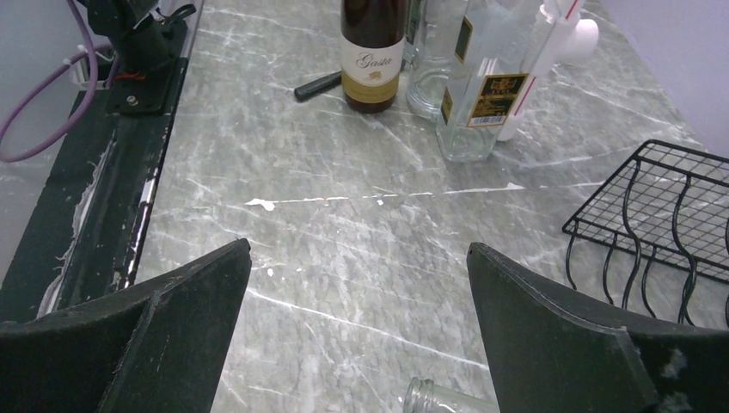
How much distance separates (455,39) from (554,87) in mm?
181

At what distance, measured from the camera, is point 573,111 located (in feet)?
1.72

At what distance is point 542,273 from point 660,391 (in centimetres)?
37.1

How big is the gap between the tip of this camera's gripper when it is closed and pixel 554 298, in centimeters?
7.9

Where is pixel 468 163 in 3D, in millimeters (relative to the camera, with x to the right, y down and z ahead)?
(123, -52, 468)

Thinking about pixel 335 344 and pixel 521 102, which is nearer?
pixel 335 344

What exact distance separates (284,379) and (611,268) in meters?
0.35

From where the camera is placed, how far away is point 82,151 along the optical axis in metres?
0.44

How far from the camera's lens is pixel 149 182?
0.43 metres

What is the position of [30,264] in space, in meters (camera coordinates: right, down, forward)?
(-0.340, 0.060, 0.368)

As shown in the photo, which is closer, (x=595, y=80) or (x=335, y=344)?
(x=335, y=344)

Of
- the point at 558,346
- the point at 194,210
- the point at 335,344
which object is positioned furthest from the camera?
the point at 194,210

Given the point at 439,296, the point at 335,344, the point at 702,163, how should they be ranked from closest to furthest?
the point at 335,344 < the point at 439,296 < the point at 702,163

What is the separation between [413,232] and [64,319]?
1.167 feet

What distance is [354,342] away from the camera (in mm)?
348

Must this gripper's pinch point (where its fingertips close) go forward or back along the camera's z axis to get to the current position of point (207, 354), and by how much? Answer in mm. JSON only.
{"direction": "back", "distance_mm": 36}

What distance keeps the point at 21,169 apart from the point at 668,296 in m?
0.73

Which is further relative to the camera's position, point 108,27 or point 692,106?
point 692,106

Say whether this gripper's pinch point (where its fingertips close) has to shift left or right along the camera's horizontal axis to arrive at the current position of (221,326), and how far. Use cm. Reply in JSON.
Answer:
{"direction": "left", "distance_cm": 4.4}

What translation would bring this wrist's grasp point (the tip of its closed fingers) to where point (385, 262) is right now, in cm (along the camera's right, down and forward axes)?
(2.1, 4.2, 24.2)

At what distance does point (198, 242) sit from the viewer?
1.293ft

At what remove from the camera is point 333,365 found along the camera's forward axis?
1.106ft

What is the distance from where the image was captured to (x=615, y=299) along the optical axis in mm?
381

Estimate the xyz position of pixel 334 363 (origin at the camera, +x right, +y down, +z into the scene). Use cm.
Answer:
(-3.3, 14.4, 33.8)

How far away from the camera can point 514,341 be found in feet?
0.33

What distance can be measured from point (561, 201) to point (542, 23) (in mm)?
212

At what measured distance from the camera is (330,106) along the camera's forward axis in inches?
19.99
